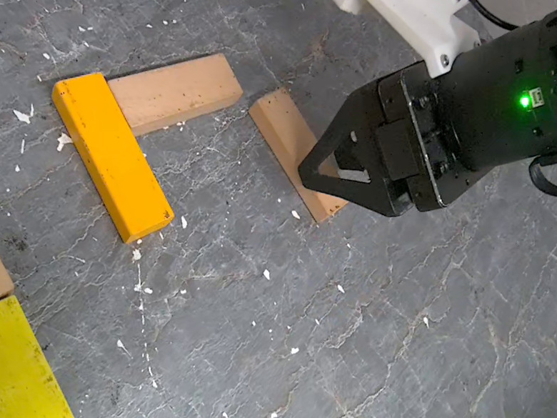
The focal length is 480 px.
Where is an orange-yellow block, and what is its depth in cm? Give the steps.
Pixel: (89, 109)
Opposite edges: (73, 78), (152, 233)
Span in the image = √((152 - 73)² + (233 - 78)²) = 174 px
True span ≈ 9.2 cm
Distance = focal length · true span / span in the image = 480 · 9.2 / 174 = 25.4 cm
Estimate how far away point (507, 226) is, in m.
0.428
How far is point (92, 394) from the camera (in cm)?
23.5
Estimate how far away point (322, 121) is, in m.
0.363
